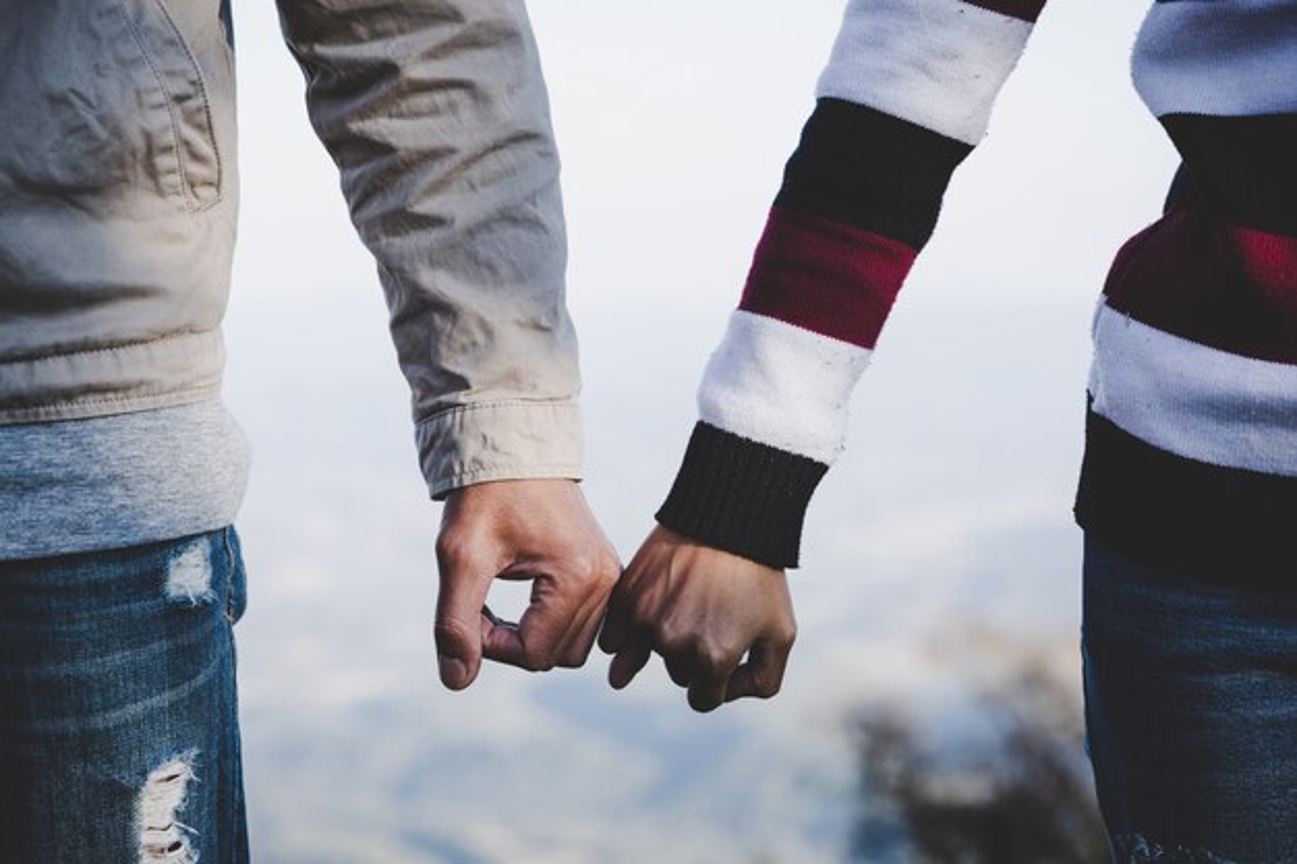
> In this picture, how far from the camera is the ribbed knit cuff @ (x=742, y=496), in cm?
~123.5 centimeters
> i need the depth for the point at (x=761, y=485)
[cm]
~123.5 centimeters
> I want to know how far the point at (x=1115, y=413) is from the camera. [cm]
~113.0 centimeters
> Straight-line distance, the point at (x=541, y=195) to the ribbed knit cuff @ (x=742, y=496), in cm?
~24.5 centimeters
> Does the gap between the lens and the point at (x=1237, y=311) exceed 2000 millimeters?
no
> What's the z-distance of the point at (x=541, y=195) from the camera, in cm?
~133.2 centimeters
